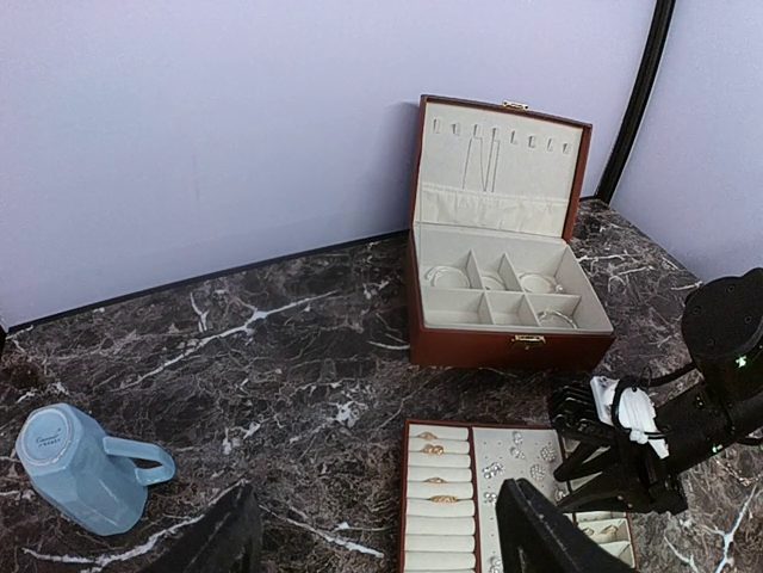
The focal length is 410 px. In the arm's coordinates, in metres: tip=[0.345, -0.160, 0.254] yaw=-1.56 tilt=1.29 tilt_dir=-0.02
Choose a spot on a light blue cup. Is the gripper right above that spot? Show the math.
Light blue cup: pixel (84, 464)
Where the gripper would land: below the picture
Error right in the picture ≈ -0.188 m
Error up in the picture ≈ 0.050 m
Picture right, in the arm's axes = (cos(yaw), sin(yaw)) = (cos(-1.56), sin(-1.56)) = (0.011, -1.000)
Picture up, in the arm's axes = (-sin(yaw), cos(yaw)) = (1.000, 0.011)
Move = error right · picture right + error up · picture up = -0.188 · (0.011, -1.000) + 0.050 · (1.000, 0.011) = (0.048, 0.189) m
Target = tip + move = (0.345, -0.160) + (0.048, 0.189) = (0.393, 0.029) m
Distance to move = √(0.048² + 0.189²) = 0.195 m
Lined up (within 0.02 m)? 0.195 ≥ 0.02, so no
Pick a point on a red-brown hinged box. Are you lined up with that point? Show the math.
Red-brown hinged box: pixel (500, 340)
Where the gripper would land: below the picture
Error right in the picture ≈ 0.146 m
Error up in the picture ≈ 0.236 m
Picture right, in the arm's axes = (cos(yaw), sin(yaw)) = (cos(-1.56), sin(-1.56)) = (0.011, -1.000)
Picture up, in the arm's axes = (-sin(yaw), cos(yaw)) = (1.000, 0.011)
Move = error right · picture right + error up · picture up = 0.146 · (0.011, -1.000) + 0.236 · (1.000, 0.011) = (0.238, -0.143) m
Target = tip + move = (0.345, -0.160) + (0.238, -0.143) = (0.583, -0.303) m
Distance to move = √(0.238² + (-0.143)²) = 0.278 m
Lined up (within 0.02 m)? 0.278 ≥ 0.02, so no
